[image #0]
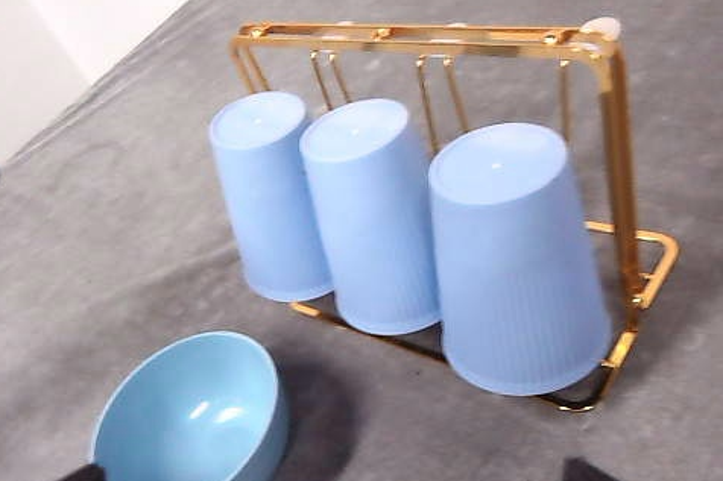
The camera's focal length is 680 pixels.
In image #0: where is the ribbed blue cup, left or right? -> right
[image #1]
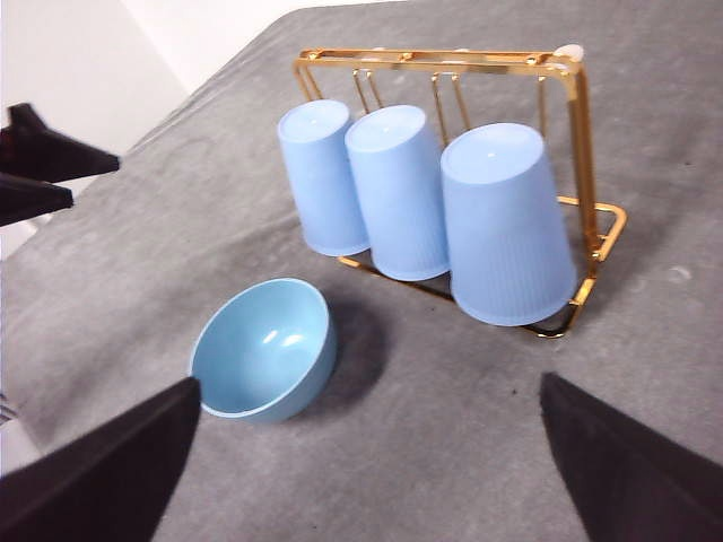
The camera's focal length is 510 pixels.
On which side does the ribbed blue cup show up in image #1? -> right
